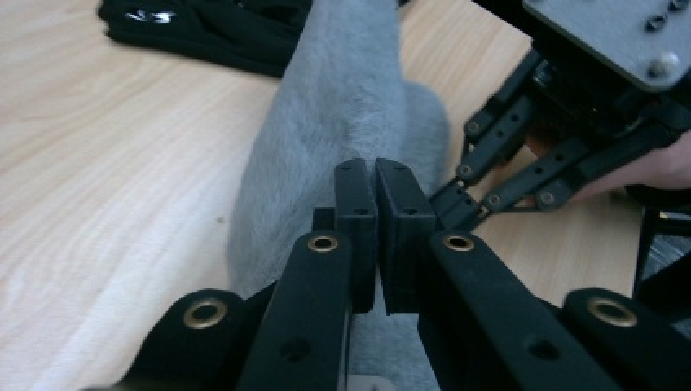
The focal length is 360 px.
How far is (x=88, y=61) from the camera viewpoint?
22.3cm

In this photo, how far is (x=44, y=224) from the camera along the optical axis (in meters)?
0.17

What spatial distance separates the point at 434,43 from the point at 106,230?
0.958 ft

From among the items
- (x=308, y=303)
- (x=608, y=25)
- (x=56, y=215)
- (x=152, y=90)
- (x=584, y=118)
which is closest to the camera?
(x=308, y=303)

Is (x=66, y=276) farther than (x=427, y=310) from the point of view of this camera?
Yes

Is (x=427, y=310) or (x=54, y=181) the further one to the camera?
(x=54, y=181)

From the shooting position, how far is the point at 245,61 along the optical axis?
9.53 inches

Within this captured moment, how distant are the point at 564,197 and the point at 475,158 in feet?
0.14

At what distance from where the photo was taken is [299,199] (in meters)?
0.15

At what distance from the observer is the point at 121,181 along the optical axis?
190mm

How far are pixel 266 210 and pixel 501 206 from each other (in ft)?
0.36

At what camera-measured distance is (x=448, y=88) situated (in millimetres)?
294

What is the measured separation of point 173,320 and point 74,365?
133 millimetres

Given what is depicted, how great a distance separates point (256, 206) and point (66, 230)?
9.7 centimetres

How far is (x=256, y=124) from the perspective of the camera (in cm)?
22.9

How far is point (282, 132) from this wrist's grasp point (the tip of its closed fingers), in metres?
0.07

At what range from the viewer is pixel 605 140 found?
150mm

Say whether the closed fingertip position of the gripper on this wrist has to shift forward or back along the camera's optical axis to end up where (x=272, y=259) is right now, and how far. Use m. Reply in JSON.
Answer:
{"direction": "forward", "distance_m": 0.033}

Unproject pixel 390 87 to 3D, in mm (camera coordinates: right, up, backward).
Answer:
(20, 48, -157)

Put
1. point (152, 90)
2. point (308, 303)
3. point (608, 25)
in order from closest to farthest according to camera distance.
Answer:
1. point (308, 303)
2. point (608, 25)
3. point (152, 90)

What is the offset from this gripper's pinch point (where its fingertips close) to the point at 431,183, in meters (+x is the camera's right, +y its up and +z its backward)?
(0.045, 0.010, -0.118)

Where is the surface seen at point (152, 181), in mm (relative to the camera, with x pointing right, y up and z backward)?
(-107, 8, -194)

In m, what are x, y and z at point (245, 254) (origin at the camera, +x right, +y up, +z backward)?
(-0.047, -0.028, -0.166)

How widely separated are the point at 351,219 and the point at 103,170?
0.563 feet

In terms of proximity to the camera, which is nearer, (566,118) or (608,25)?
(608,25)

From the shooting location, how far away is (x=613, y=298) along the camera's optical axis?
61 millimetres

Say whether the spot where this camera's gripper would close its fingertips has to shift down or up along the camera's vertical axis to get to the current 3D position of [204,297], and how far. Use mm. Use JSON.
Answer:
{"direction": "down", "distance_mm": 16}
